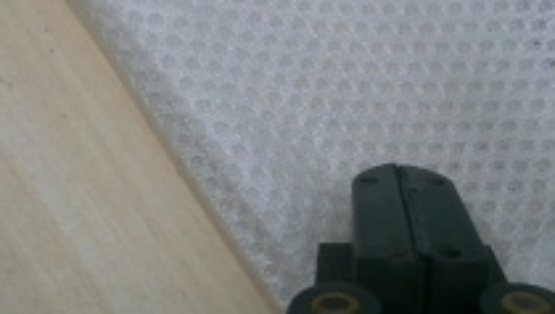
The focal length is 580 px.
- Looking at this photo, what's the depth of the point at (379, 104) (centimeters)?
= 10.7
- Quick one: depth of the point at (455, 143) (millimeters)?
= 104
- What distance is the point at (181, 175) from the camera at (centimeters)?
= 11.7
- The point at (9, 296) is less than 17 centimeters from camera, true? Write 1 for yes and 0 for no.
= 1
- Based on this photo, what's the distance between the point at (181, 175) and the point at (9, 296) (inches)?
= 1.5
